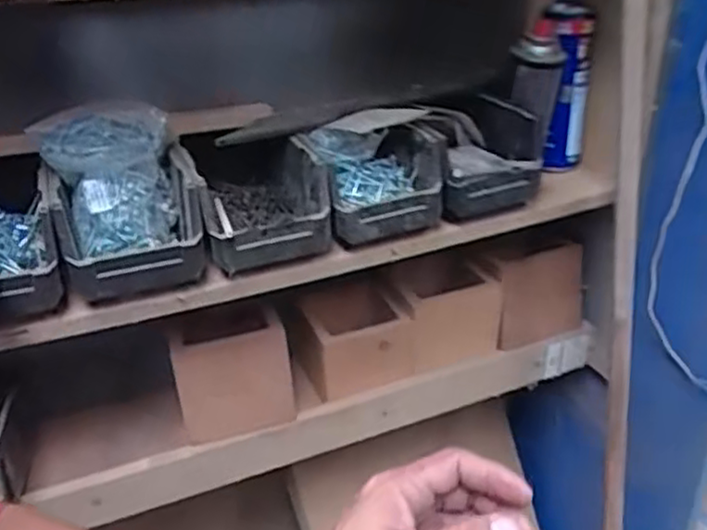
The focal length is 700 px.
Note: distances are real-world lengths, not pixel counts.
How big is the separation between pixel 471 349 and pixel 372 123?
1.170 ft

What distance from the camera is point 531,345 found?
0.98 metres

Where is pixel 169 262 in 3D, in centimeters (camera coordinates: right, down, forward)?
(-18.2, -0.2, 69.1)

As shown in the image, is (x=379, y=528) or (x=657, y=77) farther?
(x=657, y=77)

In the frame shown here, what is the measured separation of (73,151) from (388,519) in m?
0.53

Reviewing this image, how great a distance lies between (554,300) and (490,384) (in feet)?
0.49

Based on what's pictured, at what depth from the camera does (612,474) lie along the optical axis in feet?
2.94

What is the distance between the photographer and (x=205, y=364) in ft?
2.71

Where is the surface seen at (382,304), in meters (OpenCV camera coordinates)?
(0.040, 0.055, 0.965)

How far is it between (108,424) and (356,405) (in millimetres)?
322

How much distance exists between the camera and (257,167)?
831 millimetres

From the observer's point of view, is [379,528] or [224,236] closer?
[379,528]

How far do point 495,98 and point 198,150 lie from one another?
36.7 centimetres

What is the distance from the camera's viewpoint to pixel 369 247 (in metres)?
0.76

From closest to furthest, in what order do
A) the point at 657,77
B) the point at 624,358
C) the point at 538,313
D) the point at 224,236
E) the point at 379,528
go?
the point at 379,528, the point at 224,236, the point at 657,77, the point at 624,358, the point at 538,313

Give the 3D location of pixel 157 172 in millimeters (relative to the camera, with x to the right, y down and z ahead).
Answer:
(-210, -99, 751)

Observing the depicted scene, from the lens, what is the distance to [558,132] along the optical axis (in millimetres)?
895

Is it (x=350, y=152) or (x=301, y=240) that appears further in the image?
(x=350, y=152)

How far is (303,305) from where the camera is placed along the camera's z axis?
991 millimetres

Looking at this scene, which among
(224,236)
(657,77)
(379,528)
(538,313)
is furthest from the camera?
(538,313)

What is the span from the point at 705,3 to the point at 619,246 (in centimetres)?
27.8

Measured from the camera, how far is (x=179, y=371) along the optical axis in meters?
0.83

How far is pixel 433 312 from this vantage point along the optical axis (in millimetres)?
910
